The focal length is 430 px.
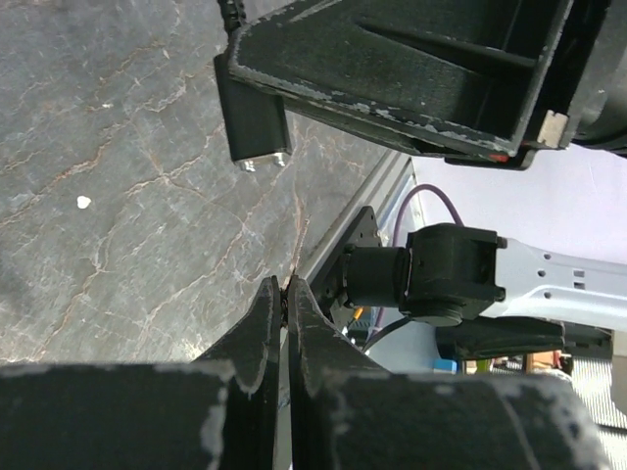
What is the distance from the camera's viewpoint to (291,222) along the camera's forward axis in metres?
0.381

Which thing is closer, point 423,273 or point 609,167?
point 423,273

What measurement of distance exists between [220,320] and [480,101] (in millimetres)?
231

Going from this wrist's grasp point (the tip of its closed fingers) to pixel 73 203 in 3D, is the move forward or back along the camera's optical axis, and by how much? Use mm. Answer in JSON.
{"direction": "forward", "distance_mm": 56}

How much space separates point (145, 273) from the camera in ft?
0.795

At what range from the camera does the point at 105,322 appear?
0.717 ft

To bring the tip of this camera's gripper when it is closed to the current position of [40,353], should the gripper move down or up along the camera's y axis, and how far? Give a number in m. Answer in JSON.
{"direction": "down", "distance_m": 0.037}

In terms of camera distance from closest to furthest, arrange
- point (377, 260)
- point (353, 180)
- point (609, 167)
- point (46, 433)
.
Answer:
point (46, 433) → point (377, 260) → point (353, 180) → point (609, 167)

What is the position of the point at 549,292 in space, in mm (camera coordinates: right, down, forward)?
(194, 48, 359)

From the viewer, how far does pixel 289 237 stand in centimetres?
37.8

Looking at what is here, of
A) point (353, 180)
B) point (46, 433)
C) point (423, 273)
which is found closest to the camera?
point (46, 433)

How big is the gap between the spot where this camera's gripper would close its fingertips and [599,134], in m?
0.124

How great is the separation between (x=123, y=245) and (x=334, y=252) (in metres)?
0.247

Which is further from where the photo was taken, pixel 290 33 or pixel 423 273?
pixel 423 273

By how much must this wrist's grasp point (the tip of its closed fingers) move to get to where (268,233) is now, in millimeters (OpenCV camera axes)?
(-28, -20, 201)

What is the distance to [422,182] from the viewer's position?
0.711 meters

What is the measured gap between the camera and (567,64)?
122 mm

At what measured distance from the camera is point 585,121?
0.410 feet

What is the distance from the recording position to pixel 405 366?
2.082 feet

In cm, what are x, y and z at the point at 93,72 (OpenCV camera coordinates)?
(-11.6, -8.5, 21.6)

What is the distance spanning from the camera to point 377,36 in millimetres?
117

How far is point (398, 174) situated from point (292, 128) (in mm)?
284

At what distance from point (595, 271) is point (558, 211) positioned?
1.029 ft

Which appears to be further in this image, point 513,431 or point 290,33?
point 290,33

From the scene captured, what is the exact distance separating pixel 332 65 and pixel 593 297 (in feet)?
1.128

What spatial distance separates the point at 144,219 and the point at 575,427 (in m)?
0.242

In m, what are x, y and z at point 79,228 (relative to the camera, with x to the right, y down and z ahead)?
(-0.118, -0.003, 0.208)
